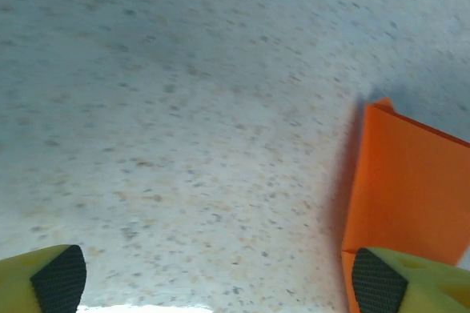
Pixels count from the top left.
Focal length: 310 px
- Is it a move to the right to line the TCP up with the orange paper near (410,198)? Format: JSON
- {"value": true}
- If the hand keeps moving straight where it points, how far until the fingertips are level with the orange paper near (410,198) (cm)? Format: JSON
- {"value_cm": 8.5}
